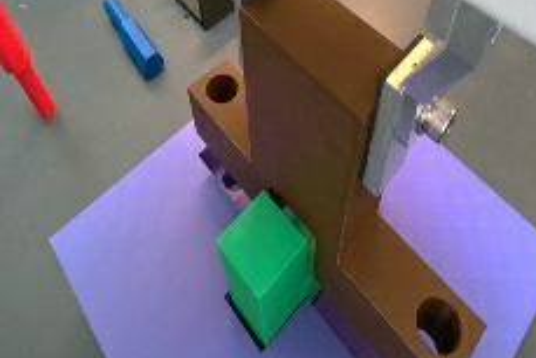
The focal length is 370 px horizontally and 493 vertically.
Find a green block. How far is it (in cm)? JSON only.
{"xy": [265, 258], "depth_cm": 16.4}
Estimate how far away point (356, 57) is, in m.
0.132
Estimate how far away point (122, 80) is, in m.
0.365
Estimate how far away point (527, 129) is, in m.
0.339
